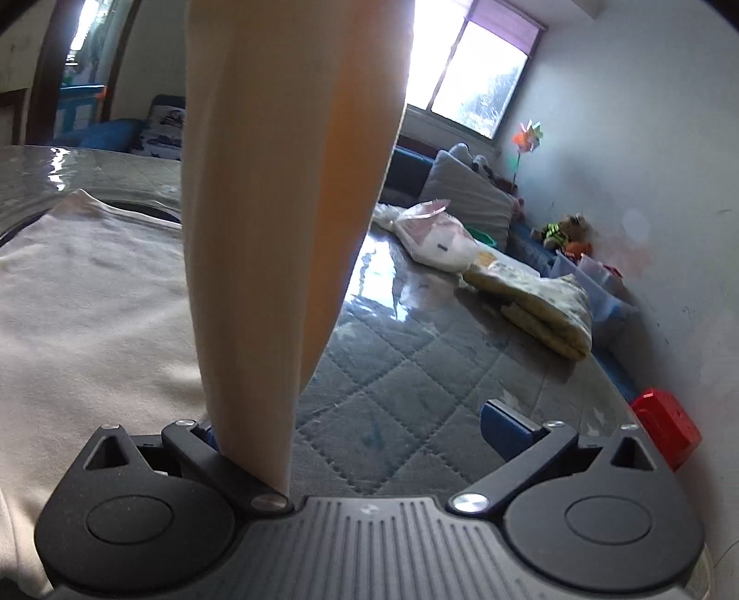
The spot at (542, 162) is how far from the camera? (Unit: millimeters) 1992 mm
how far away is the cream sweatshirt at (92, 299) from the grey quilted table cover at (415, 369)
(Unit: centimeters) 24 cm
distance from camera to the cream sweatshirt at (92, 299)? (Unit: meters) 0.18 m
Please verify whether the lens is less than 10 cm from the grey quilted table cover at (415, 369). Nope
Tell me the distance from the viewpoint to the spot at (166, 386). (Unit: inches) 6 in
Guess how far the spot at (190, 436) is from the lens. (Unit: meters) 0.08 m
